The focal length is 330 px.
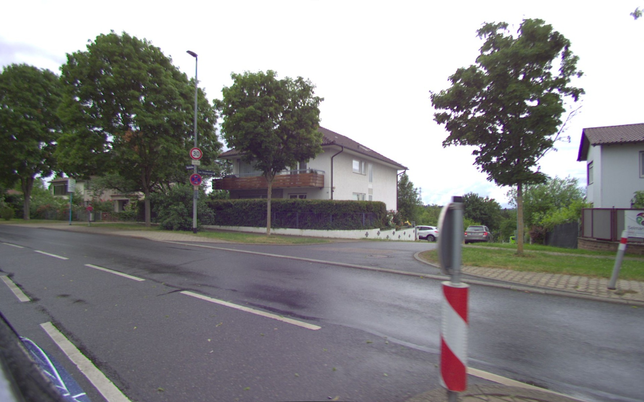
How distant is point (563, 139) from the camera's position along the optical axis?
9.89 m

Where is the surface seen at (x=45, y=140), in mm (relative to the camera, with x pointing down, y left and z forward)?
(-5282, 24711, 30465)

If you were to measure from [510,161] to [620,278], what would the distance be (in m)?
5.48

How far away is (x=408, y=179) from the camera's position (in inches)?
1735

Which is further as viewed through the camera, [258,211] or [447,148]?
[258,211]

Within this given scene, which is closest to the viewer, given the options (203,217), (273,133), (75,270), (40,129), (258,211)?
(75,270)

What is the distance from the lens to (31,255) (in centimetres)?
1018

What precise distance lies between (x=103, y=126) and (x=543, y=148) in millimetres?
20607

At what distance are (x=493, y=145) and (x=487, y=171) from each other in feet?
2.83

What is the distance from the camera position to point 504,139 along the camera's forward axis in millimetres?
10879

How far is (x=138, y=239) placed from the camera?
14.5 meters

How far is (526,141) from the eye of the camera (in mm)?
9894

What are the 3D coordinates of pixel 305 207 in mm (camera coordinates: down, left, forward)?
(462, 675, 19828)

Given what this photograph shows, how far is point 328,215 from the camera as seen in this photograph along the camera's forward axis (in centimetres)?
1949

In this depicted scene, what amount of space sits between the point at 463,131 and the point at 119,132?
18.0 m

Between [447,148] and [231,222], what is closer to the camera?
[447,148]

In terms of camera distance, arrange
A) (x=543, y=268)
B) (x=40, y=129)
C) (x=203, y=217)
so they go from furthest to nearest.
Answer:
(x=40, y=129)
(x=203, y=217)
(x=543, y=268)

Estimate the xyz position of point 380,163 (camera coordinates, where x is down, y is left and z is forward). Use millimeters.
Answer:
(-3393, -6165, 32591)

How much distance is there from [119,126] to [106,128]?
382 cm

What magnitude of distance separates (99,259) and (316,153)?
10.5m

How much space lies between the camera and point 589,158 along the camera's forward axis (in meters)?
25.3

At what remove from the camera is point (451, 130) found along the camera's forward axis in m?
12.4

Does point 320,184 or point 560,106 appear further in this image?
point 320,184
